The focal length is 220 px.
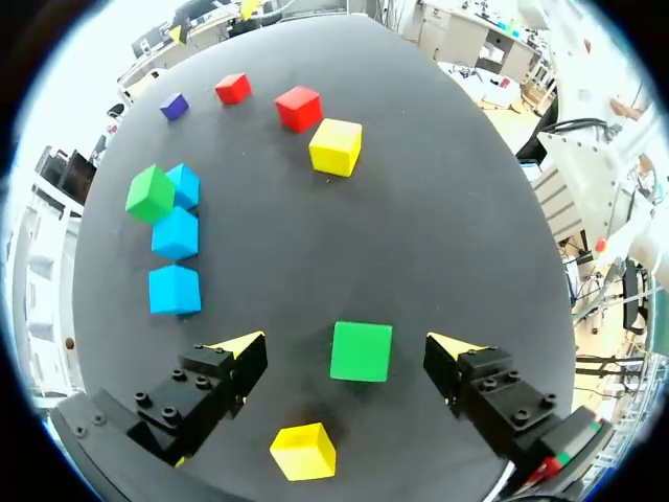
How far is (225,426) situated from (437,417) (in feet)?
0.518

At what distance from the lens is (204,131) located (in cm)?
18.8

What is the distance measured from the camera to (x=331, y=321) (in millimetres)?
136

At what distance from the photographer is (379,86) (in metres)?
0.201

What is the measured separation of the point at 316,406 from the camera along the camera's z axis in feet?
0.394

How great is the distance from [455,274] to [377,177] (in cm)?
9.4

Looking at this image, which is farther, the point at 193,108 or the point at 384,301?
the point at 193,108

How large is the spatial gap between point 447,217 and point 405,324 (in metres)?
0.087

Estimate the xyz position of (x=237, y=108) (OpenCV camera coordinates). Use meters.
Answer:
(-0.127, -0.176, 0.195)

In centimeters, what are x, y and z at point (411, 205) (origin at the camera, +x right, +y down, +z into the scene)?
(5.0, -3.8, 15.7)

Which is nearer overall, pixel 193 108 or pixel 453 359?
pixel 453 359

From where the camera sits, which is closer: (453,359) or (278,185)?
(453,359)

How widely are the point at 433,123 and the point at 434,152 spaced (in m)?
0.044

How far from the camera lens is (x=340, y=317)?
136 mm

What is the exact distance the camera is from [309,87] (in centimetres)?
20.1

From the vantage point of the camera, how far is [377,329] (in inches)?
4.19

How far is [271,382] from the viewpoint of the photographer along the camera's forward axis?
0.407 feet
